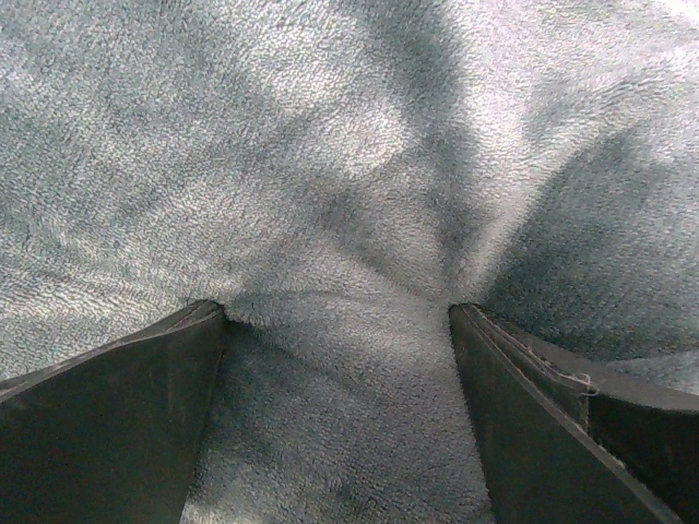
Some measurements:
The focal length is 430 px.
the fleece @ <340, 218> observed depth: 5.4 inches.
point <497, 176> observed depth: 5.1 inches.
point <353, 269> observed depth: 5.6 inches.
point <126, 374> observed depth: 3.3 inches.
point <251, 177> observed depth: 5.3 inches.
